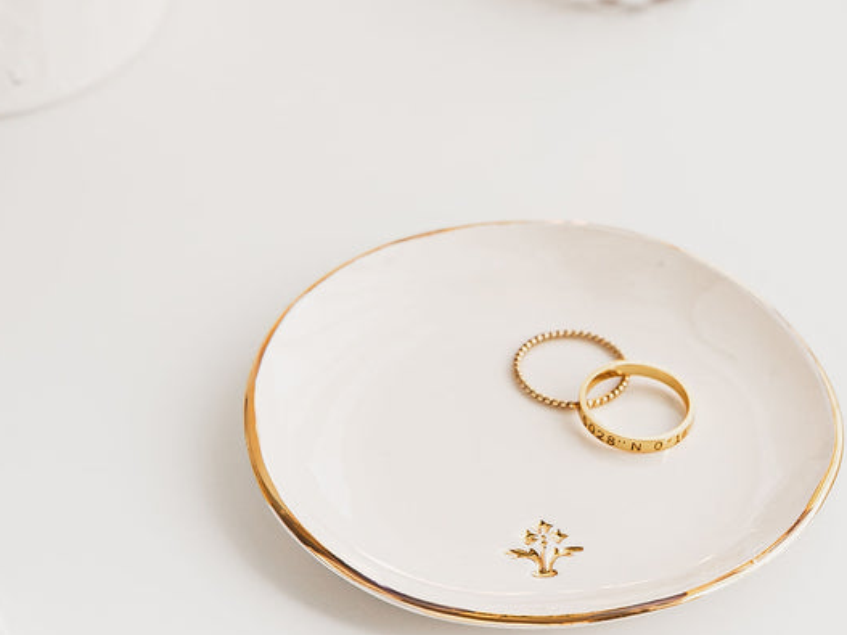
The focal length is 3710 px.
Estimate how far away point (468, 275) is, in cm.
69.3
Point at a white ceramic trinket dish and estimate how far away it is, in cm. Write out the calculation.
Pixel: (518, 468)
Opposite edges: (245, 412), (839, 442)
Apparent size = √((839 − 245)² + (442 − 412)²) = 595 px
Physical size ≈ 10.6 cm
Distance from the camera = focal length × physical size ÷ apparent size = 3710 × 10.6 ÷ 595 = 66.1 cm
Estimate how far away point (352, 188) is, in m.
0.72
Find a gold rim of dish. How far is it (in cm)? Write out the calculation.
Pixel: (515, 619)
Opposite edges: (245, 412), (826, 481)
Apparent size = √((826 − 245)² + (481 − 412)²) = 585 px
Physical size ≈ 10.1 cm
Distance from the camera = focal length × physical size ÷ apparent size = 3710 × 10.1 ÷ 585 = 64.1 cm
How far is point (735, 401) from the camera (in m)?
0.67
